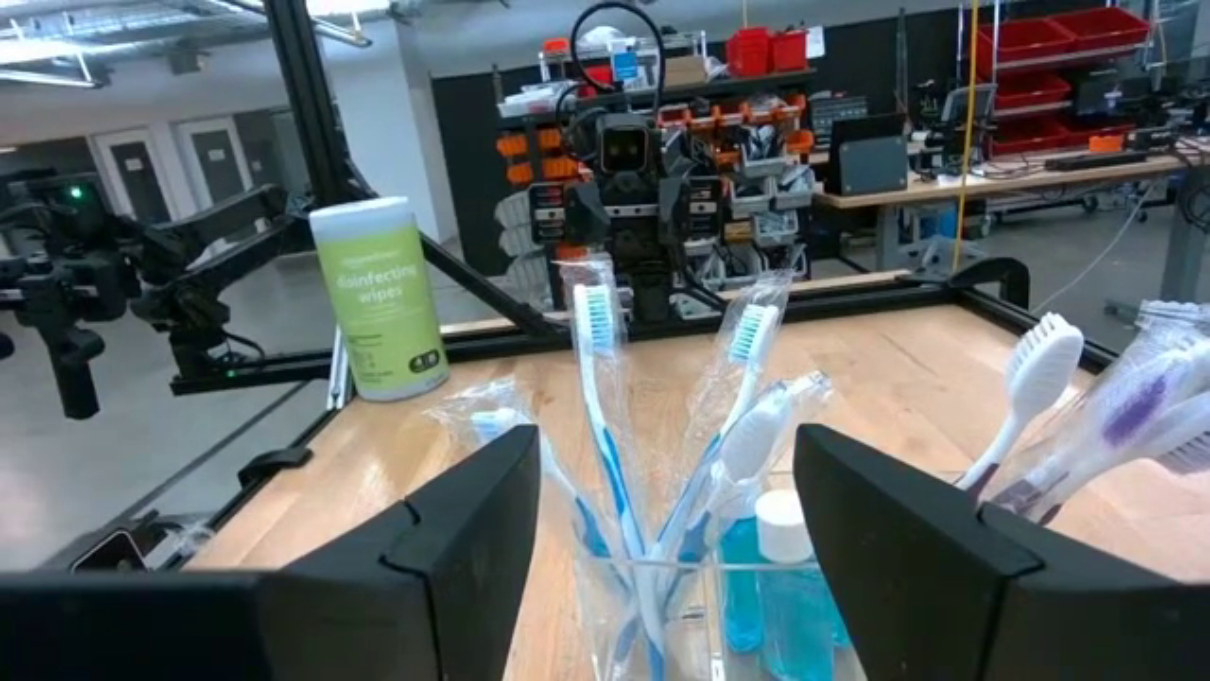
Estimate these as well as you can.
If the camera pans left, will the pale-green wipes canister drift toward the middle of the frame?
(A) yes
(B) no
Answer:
A
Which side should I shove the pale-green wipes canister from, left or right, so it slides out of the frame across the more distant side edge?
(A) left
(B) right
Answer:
A
